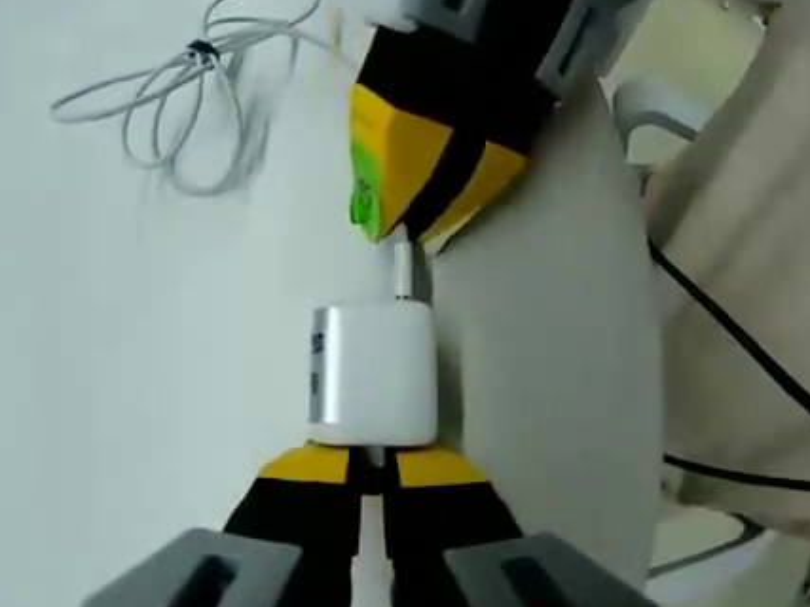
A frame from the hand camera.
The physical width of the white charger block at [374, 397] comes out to 0.033 m.
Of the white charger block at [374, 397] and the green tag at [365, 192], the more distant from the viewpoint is the green tag.
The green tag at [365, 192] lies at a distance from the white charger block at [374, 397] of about 0.064 m.
